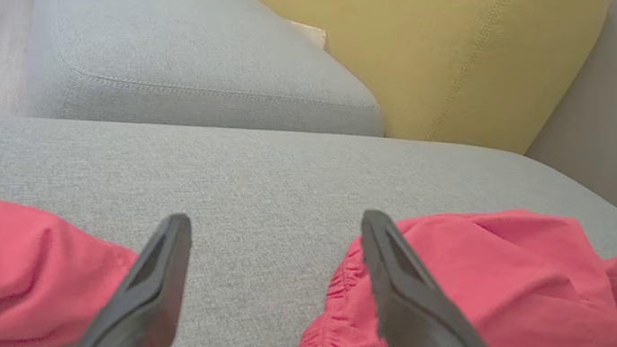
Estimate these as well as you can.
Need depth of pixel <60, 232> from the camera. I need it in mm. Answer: 187mm
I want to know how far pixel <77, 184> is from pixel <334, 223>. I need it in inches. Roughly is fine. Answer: 7in
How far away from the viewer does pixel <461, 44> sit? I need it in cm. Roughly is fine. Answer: 74cm
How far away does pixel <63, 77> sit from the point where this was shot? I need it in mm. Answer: 546mm
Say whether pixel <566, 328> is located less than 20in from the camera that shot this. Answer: Yes
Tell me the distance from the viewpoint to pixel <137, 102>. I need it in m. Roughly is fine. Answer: 0.57m
